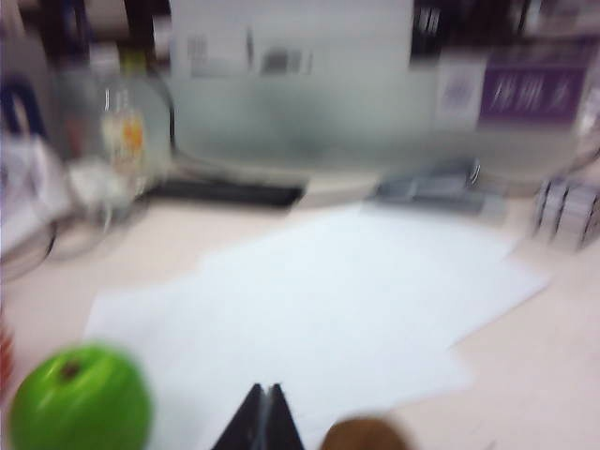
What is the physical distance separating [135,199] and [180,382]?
1.320ft

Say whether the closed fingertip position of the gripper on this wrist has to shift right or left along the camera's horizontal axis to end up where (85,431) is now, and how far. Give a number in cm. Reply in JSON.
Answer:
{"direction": "left", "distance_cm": 11.0}

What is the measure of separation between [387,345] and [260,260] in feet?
0.61

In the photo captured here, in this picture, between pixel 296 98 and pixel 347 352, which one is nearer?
pixel 347 352

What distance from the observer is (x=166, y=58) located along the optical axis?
3.432ft

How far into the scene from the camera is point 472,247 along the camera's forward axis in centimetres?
47.1

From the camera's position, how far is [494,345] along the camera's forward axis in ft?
1.11

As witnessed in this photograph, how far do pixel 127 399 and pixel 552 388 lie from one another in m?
0.28

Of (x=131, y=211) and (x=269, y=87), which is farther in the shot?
(x=269, y=87)

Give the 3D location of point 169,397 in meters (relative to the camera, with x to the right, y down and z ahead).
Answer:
(-0.099, 0.127, 0.312)

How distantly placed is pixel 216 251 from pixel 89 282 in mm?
137

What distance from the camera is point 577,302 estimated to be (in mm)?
379

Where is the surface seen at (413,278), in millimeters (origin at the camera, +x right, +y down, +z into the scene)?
(108, 55, 426)

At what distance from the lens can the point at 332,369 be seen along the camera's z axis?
1.067 ft

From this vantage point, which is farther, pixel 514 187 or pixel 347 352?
pixel 514 187

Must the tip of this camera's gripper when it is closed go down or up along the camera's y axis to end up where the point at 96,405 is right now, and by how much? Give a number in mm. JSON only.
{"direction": "down", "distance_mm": 63}

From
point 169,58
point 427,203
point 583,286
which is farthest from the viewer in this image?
point 169,58

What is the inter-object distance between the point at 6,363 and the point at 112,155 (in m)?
0.42

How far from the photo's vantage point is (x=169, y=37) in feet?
3.38

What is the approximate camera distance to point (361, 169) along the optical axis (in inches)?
27.05

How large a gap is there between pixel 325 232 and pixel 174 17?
672 mm

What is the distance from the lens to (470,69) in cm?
56.6

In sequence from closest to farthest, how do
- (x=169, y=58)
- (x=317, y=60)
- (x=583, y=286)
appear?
(x=583, y=286)
(x=317, y=60)
(x=169, y=58)

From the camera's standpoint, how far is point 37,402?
232 mm

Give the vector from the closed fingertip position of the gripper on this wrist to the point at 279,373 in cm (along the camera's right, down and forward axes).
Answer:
(-1.1, 7.7, 23.0)

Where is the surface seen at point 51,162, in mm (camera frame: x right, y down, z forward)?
(-379, -91, 638)

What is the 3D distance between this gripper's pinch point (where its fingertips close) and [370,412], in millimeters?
220
